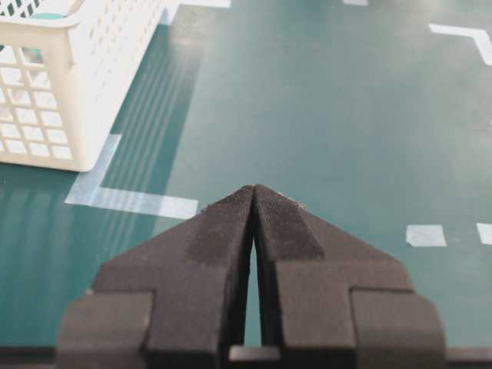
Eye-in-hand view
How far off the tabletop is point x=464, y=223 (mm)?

0

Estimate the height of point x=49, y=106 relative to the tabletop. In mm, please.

63

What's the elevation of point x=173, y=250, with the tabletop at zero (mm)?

191

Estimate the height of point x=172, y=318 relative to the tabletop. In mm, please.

200

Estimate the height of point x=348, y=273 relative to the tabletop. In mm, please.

201

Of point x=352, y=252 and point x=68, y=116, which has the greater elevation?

point x=352, y=252

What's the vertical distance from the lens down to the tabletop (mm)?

254

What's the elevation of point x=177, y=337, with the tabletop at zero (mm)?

201

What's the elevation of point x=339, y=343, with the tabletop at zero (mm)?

202

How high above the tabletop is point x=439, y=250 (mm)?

0

